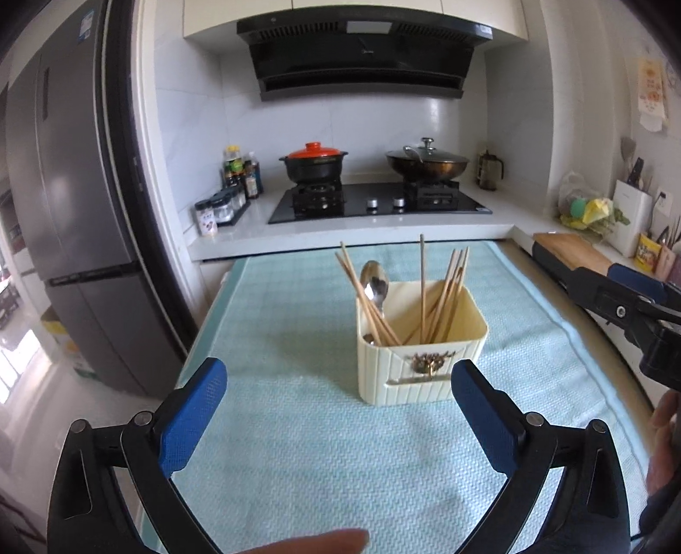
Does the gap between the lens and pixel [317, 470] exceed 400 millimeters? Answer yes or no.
No
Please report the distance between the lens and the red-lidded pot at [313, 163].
850 millimeters
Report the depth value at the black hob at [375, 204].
827 millimeters
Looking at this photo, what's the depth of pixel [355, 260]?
686 millimeters
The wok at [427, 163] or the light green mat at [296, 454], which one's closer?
The light green mat
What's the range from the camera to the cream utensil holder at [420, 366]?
291 millimeters
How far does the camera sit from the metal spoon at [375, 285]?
365 millimeters
